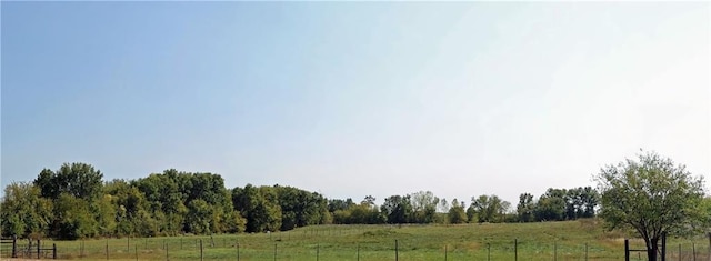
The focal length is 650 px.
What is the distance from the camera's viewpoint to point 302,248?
61.0 meters

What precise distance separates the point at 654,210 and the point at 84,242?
2732 inches

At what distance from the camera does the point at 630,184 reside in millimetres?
30203

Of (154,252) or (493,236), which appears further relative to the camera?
(493,236)

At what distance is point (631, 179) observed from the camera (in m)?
30.3

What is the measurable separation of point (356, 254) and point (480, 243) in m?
16.6

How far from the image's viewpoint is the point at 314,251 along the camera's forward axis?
55.8 metres

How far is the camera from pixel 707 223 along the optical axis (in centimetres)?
3086

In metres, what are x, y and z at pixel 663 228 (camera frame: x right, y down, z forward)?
(14.08, 4.46, 29.73)

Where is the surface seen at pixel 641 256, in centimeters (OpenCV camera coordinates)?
(1880, 825, 4278)

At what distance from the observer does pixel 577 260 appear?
4175 centimetres

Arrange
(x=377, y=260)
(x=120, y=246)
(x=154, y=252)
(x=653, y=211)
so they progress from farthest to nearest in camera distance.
1. (x=120, y=246)
2. (x=154, y=252)
3. (x=377, y=260)
4. (x=653, y=211)

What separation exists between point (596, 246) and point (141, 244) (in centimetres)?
4763

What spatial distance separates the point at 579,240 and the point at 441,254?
20.8 metres

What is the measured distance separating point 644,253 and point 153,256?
35.8m

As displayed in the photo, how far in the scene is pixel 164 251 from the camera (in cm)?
5669

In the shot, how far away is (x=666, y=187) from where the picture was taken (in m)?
29.6

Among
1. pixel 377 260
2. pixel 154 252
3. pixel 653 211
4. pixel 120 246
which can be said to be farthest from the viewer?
pixel 120 246

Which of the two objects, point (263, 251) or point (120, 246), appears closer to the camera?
point (263, 251)

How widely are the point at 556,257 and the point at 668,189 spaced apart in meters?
14.7

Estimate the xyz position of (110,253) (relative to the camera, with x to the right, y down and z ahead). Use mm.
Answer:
(-19776, 9955, 52562)

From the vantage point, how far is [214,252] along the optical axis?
5612 cm

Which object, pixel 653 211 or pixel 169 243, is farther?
pixel 169 243
